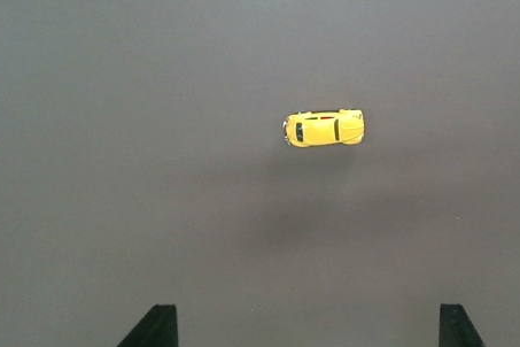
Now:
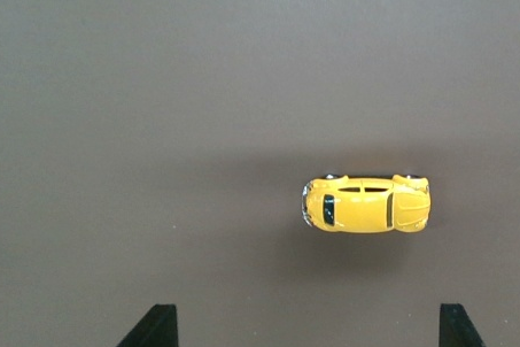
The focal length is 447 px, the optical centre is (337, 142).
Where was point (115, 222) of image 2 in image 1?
[166, 152]
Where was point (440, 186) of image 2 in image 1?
[371, 115]
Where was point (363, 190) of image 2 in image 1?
[319, 118]
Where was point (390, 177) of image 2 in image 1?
[337, 111]
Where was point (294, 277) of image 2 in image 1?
[282, 180]
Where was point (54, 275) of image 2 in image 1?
[129, 189]
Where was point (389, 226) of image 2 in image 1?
[337, 140]
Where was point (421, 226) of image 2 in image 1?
[359, 140]
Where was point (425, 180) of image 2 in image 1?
[359, 111]
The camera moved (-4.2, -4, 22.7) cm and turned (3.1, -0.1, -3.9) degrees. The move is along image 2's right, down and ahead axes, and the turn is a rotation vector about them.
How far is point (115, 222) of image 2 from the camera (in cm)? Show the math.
In image 1: (166, 152)
Lens distortion: small
Without the rotation = (166, 152) rotated by (-3.1, 0.1, 3.9) degrees = (165, 165)
Parallax in y = 165 - 222 = -57 px
Pixels from centre = 165 - 142 = 23 px
Depth = (focal length × move down - pixels from centre × move ahead) / parallax = (447 × (-4) - 23 × 22.7) / (-57) = (-1788 - 522.1) / (-57) = -2310.1 / (-57) = 40.5 cm
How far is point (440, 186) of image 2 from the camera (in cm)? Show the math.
In image 1: (371, 115)
Lens distortion: small
Without the rotation = (371, 115) rotated by (-3.1, 0.1, 3.9) degrees = (373, 142)
Parallax in x = 373 - 440 = -67 px
Pixels from centre = 373 - 337 = 36 px
Depth = (focal length × move right - pixels from centre × move ahead) / parallax = (447 × (-4.2) - 36 × 22.7) / (-67) = (-1877.4 - 817.2) / (-67) = -2694.6 / (-67) = 40.2 cm
